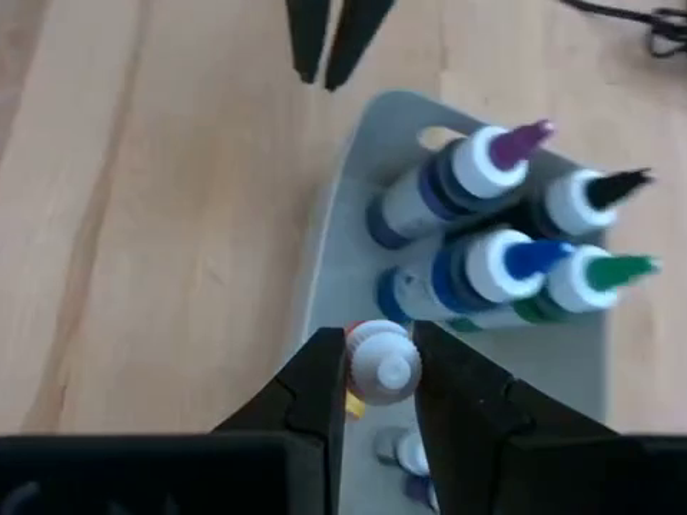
1. The surface at <382, 215> — depth? (in centimeters) Tell me briefly.
Roughly 25 cm.
2. Which one is deeper in the image, the surface at <352, 296> or the surface at <105, 273>? Tell me briefly.
My answer is the surface at <352, 296>.
3. does the surface at <397, 375> sit closer to the lens than the surface at <166, 431> does
yes
4. Say which is nearer to the lens: the surface at <540, 474> or the surface at <188, 338>. Tell me briefly.
Going with the surface at <540, 474>.
